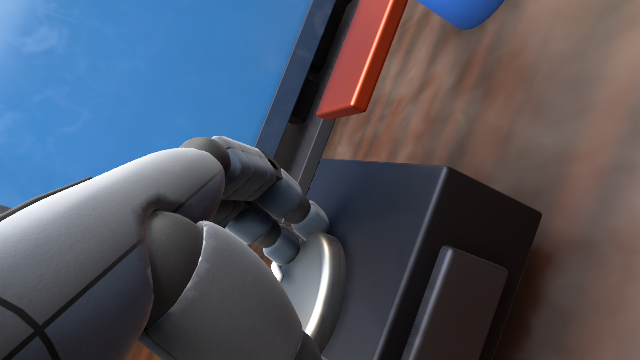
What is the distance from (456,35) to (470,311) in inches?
9.12

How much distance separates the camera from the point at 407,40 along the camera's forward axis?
1.160 feet

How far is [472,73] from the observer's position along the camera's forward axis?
24.4 centimetres

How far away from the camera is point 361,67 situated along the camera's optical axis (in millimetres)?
148

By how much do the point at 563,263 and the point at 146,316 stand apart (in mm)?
156

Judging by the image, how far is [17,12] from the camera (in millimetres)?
360

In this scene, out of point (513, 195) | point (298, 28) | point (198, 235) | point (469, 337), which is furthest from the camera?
point (298, 28)

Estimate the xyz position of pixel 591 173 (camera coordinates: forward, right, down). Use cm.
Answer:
(14.9, 11.4, -0.3)

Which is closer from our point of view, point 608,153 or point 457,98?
point 608,153

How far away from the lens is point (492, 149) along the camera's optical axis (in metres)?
0.20

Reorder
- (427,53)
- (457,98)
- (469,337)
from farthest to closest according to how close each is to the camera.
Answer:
(427,53) → (457,98) → (469,337)

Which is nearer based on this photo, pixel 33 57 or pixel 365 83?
pixel 365 83

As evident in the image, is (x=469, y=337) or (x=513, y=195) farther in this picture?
(x=513, y=195)

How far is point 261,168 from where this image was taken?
0.448 ft

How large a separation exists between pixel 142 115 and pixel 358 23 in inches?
12.67

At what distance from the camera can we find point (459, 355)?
4.65 inches

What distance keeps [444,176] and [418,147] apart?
0.16 meters

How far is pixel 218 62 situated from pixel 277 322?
0.41m

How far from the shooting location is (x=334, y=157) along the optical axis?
1.356 feet

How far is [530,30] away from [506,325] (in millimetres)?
167

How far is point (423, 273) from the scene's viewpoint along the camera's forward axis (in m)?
0.12

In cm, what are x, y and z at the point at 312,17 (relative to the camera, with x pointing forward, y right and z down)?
(46.3, -1.0, -21.2)

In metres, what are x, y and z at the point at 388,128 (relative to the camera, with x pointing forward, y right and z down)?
(0.322, 0.062, -0.047)
